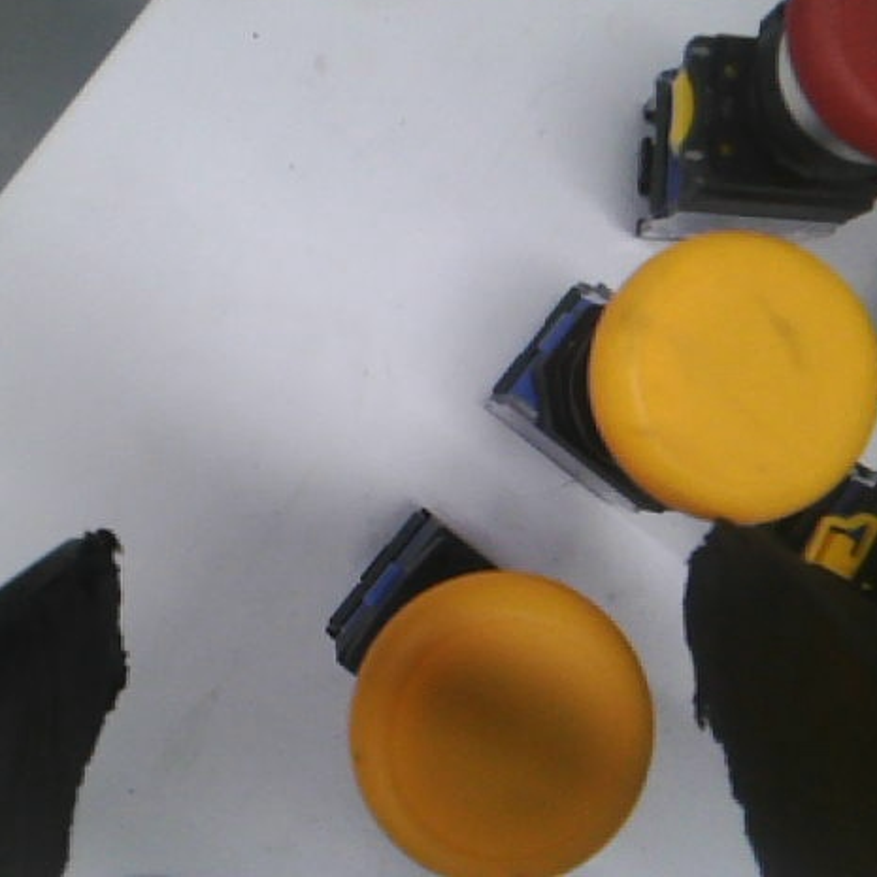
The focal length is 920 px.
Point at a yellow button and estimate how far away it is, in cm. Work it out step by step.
Pixel: (736, 359)
Edges: (633, 275), (839, 480)
Size in pixels = √((839 − 633)² + (480 − 275)²) = 291 px
Physical size ≈ 3.7 cm
Distance = focal length × physical size ÷ size in pixels = 920 × 3.7 ÷ 291 = 11.7 cm
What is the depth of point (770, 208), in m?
0.17
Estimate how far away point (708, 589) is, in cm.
11.6
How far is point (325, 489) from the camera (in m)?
0.19
